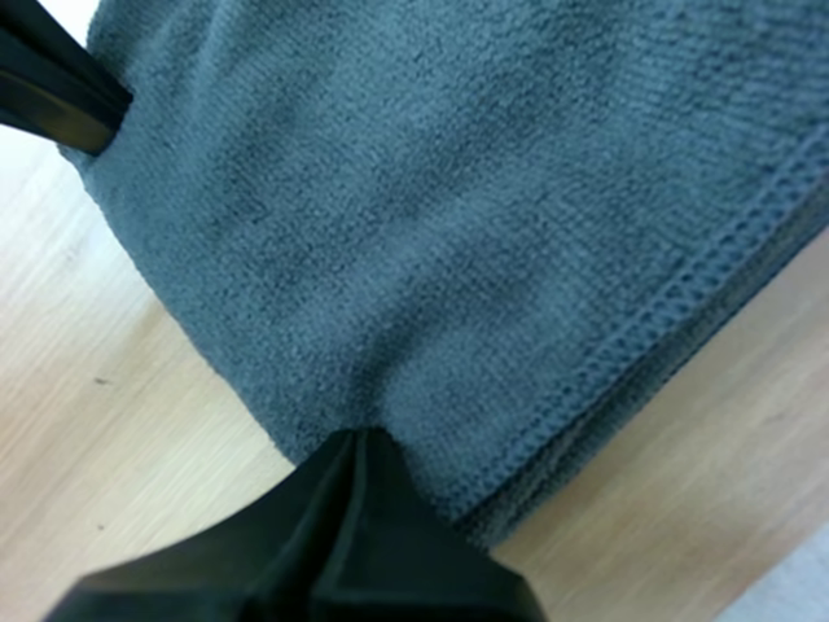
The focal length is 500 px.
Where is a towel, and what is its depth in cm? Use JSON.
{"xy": [454, 209], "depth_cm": 10.9}
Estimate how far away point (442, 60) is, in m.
0.112
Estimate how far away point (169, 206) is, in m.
0.135
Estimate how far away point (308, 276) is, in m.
0.119
